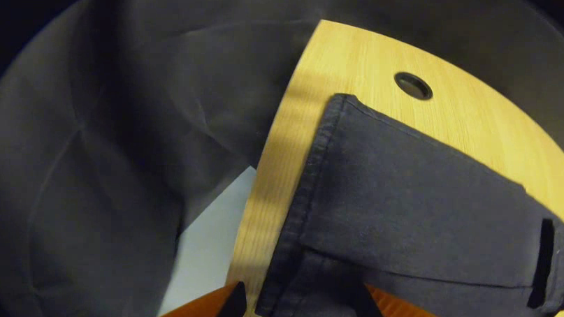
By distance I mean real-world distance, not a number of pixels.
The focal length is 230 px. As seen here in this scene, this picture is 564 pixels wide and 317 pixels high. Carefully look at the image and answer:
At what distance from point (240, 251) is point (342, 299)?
0.090 metres

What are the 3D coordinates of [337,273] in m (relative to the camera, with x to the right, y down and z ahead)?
(0.040, 0.094, 0.139)

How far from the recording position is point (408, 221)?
164 millimetres

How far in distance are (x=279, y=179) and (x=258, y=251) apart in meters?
0.069

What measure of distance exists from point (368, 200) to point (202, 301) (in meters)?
0.151

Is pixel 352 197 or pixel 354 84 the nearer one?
pixel 352 197

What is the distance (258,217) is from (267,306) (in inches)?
3.17

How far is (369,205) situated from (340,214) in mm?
28

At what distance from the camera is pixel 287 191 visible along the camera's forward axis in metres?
0.181

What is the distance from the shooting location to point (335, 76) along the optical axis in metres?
0.245

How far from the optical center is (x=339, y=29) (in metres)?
0.305

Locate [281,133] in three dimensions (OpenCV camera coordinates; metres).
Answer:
(-0.001, -0.027, 0.207)

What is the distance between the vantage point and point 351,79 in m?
0.244

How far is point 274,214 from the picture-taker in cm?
17.3

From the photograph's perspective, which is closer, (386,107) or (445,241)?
(445,241)

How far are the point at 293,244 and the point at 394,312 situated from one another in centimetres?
9.2

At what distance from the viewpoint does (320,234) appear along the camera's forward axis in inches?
6.21

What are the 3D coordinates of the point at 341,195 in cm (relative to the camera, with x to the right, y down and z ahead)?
(4.8, 3.3, 17.3)

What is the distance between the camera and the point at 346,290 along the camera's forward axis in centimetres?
13.2

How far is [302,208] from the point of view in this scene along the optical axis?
6.57 inches
